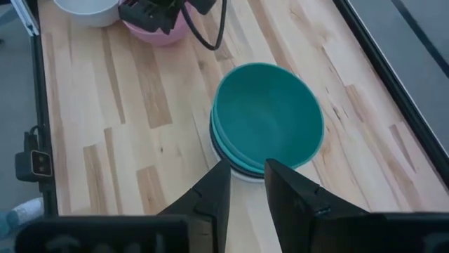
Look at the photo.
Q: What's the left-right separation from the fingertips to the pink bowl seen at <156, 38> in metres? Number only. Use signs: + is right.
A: -0.155
